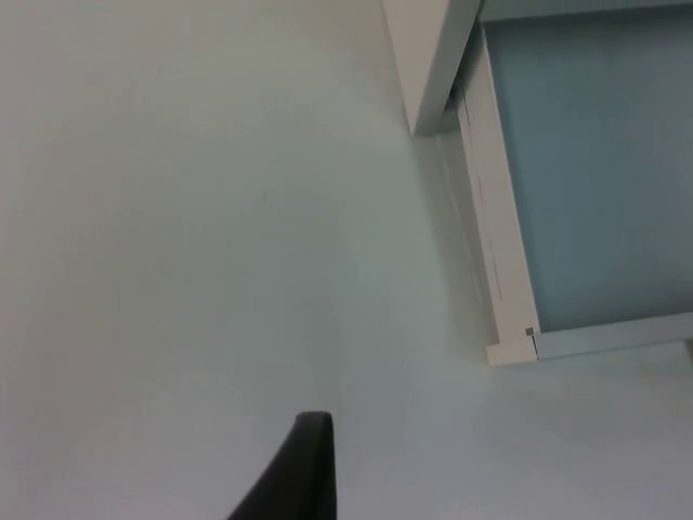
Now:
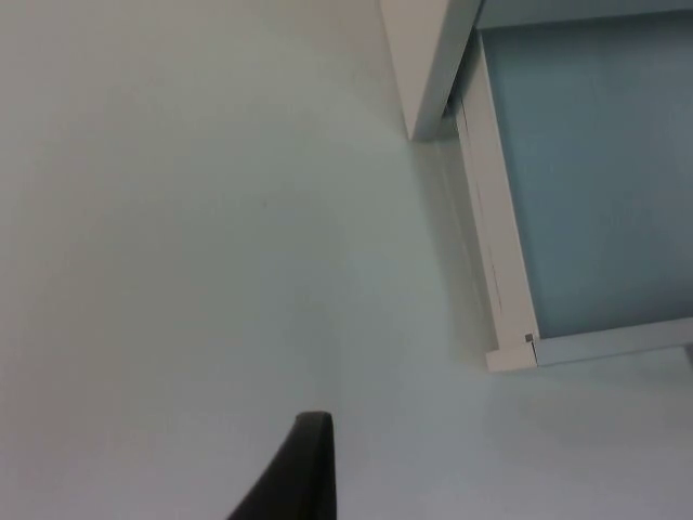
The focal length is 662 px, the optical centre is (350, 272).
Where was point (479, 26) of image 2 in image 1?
[481, 18]
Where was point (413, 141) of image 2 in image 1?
[414, 136]
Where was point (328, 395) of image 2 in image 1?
[329, 389]
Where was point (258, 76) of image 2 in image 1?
[259, 69]
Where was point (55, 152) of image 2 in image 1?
[56, 145]
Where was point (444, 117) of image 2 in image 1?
[446, 111]
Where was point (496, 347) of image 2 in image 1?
[496, 340]
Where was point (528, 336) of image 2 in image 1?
[529, 330]
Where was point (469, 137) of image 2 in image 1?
[471, 130]
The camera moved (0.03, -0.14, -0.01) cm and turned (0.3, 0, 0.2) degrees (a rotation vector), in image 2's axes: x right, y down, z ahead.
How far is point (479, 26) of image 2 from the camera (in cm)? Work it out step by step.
Match in image 1: (481, 18)
Lens distortion: small
With the camera's turn undone = (481, 18) rotated by (-0.3, 0, -0.2) degrees = (480, 22)
Disparity in y = 22 − 26 = -4 px, too small to triangulate
Estimated depth ≈ 31.2 cm
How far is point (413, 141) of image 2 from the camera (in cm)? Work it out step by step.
Match in image 1: (414, 136)
Lens distortion: small
With the camera's turn undone = (414, 136) rotated by (-0.3, 0, -0.2) degrees = (413, 139)
Disparity in y = 139 − 141 = -2 px, too small to triangulate
Estimated depth ≈ 41.2 cm
